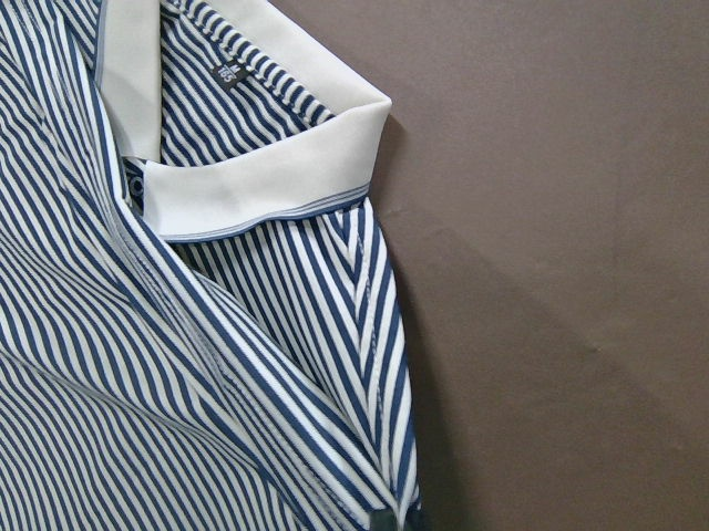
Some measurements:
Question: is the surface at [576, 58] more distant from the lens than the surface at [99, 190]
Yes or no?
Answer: No

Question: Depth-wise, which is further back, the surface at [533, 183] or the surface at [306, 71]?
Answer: The surface at [306, 71]

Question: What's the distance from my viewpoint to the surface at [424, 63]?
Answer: 220 mm

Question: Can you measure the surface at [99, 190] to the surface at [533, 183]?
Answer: 202 mm

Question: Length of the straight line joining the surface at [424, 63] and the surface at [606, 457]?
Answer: 171 mm

